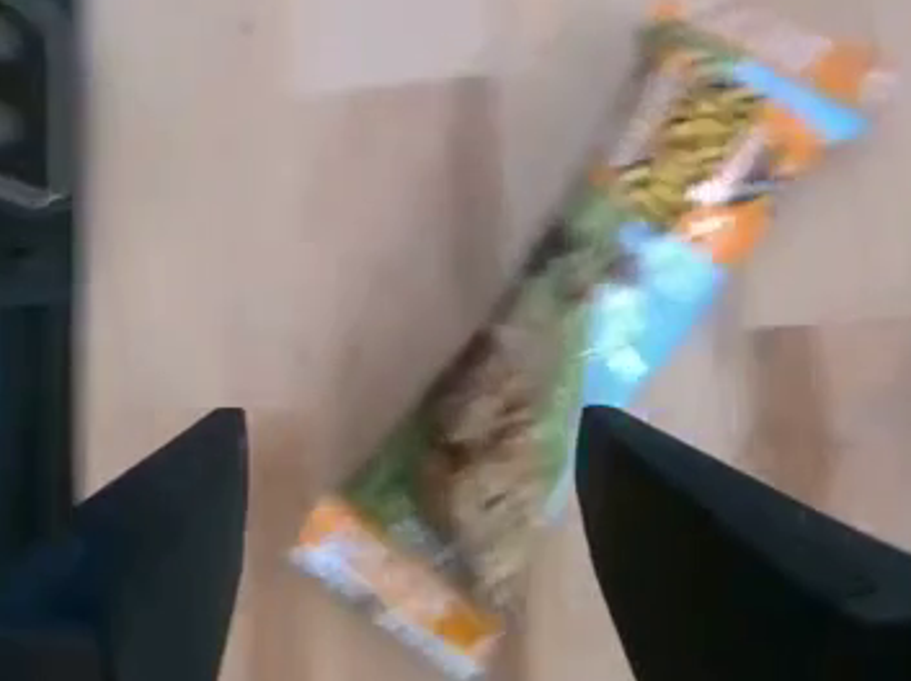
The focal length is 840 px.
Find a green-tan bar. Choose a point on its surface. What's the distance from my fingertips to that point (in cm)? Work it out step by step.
Where the fingertips would meet: pixel (419, 438), depth ≈ 10.9 cm
Green-tan bar: pixel (527, 437), depth ≈ 15.4 cm
Forward = object depth - fingertip depth = 15.4 - 10.9 = 4.5 cm
Right of the fingertips ≈ 2.4 cm
Down from the fingertips ≈ 0.7 cm
Distance = sqrt(forward^2 + right^2 + down^2) = sqrt(4.5^2 + 2.4^2 + 0.7^2) = 5.1 cm
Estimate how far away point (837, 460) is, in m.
0.155
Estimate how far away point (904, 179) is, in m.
0.158
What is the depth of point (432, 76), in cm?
18.1
